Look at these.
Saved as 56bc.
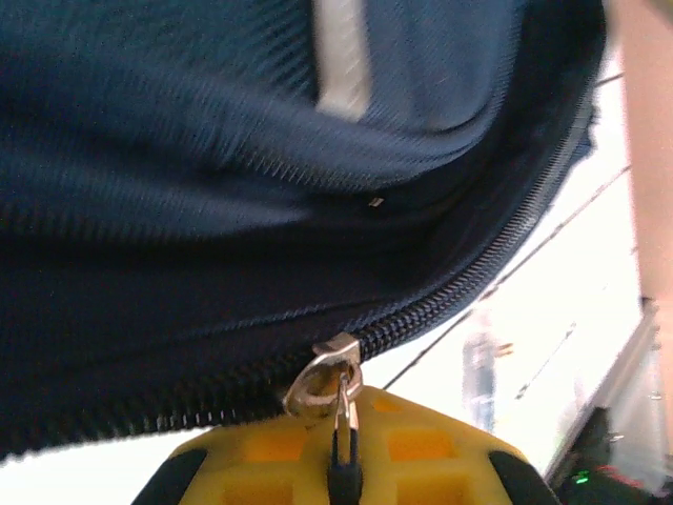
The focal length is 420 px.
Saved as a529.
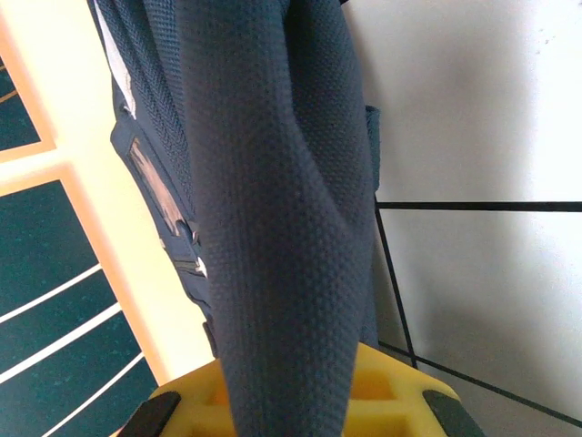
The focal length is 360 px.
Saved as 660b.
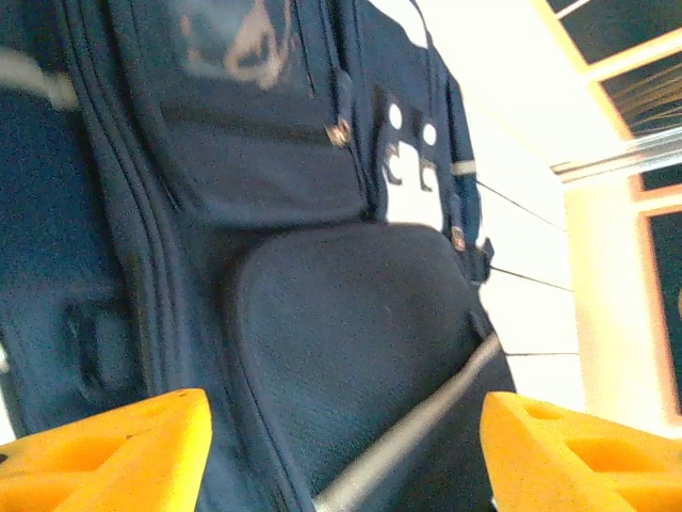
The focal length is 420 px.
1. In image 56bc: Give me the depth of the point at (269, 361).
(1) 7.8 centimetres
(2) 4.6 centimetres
1
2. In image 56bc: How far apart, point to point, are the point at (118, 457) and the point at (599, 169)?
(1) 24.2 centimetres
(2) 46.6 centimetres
2
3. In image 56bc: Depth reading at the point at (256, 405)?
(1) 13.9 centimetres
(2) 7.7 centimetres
2
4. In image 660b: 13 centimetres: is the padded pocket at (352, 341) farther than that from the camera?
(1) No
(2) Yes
2
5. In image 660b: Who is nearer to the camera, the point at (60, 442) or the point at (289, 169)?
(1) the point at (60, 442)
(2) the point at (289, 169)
1
